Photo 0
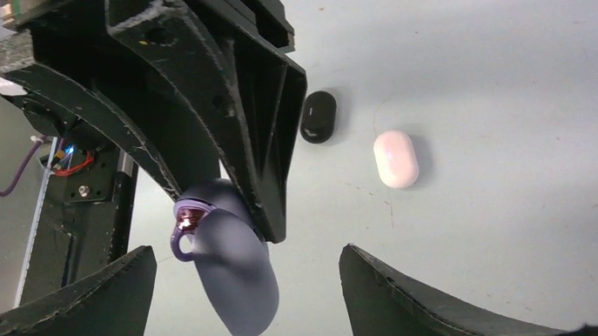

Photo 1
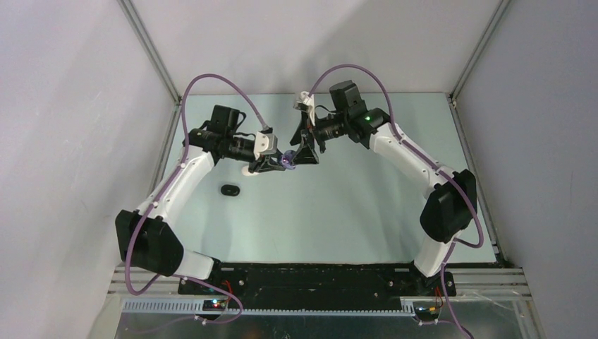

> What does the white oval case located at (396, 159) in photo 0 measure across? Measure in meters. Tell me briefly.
Somewhere near 0.041 m.
